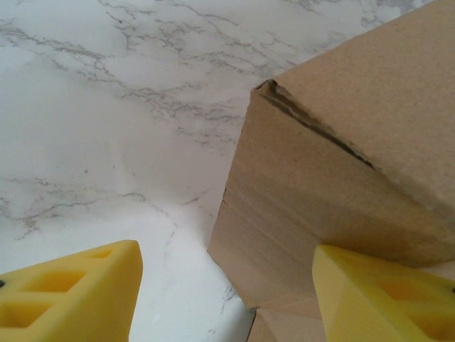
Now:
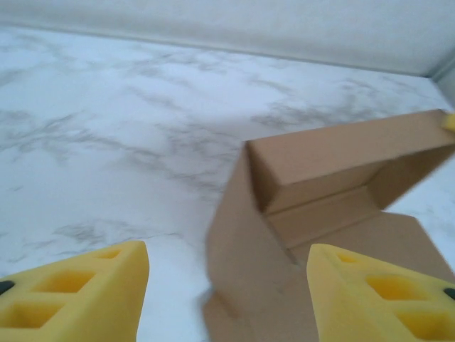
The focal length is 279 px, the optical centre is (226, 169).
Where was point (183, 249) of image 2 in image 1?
[148, 219]
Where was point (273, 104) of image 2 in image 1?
out of view
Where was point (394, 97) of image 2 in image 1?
out of view
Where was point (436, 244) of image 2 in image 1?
out of view
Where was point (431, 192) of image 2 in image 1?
out of view
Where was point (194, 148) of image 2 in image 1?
[164, 42]
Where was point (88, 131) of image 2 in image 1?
out of view
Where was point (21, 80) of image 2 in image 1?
out of view
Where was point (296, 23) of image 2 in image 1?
out of view
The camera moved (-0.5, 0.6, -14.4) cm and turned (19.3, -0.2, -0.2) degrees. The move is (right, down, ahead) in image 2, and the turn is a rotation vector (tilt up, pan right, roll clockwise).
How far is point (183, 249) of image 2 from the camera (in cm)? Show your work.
In image 1: (148, 219)
Lens distortion: small
Corrected for the turn = (148, 219) rotated by (-19.3, 0.2, 0.2) degrees = (139, 326)
Shift in y = 326 - 249 = 77 px
Pixels from centre = 326 - 169 = 157 px
Depth = (focal length * move down - pixels from centre * move ahead) / shift = (279 * 0.6 - 157 * (-14.4)) / 77 = (167.4 - (-2260.8)) / 77 = 2428.2 / 77 = 31.5 cm
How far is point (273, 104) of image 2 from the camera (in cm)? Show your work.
In image 1: out of view, so can't triangulate
Depth by eye: about 49.1 cm
